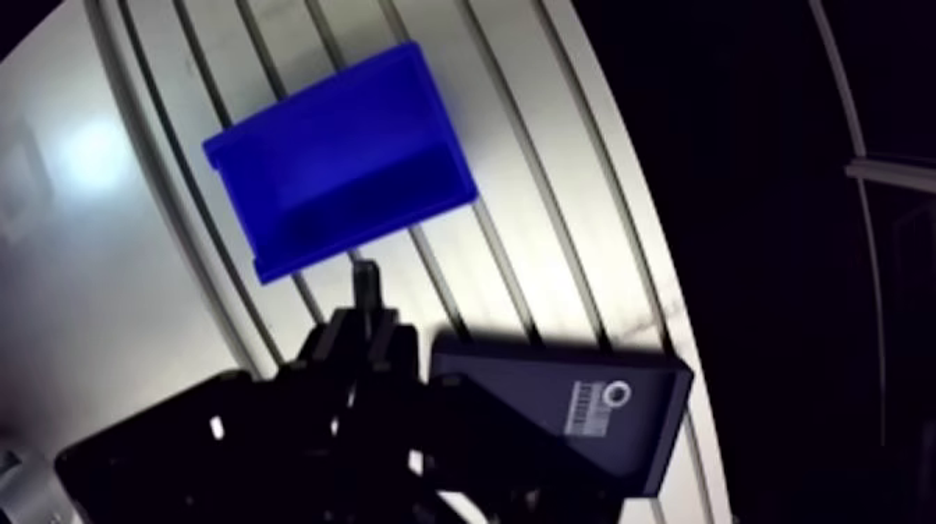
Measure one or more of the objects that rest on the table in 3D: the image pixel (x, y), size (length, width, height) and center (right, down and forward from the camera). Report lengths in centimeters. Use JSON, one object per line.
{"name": "blue plastic bin", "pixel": [369, 151], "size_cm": [16.3, 10.3, 7.3], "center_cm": [-8.9, -6.3, 34.3]}

